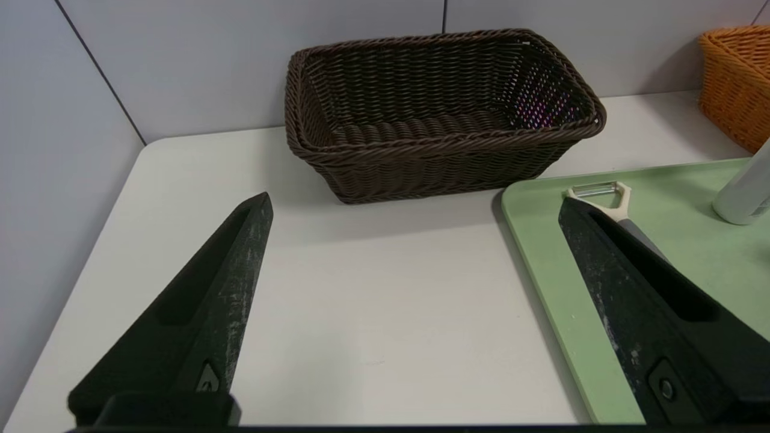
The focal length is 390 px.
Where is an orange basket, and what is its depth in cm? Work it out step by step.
Location: (734, 103)
Opposite edges: (734, 28), (734, 141)
Apparent size = 141 − 28 = 113 px
True size ≈ 14.7 cm
Depth = focal length × true size ÷ apparent size = 390 × 14.7 ÷ 113 = 50.7 cm
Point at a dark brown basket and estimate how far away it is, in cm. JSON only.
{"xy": [434, 115], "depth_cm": 51.3}
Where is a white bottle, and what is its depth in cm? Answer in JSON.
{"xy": [742, 202], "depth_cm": 36.8}
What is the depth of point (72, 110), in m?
0.396
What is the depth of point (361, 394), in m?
0.292
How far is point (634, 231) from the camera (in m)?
0.364
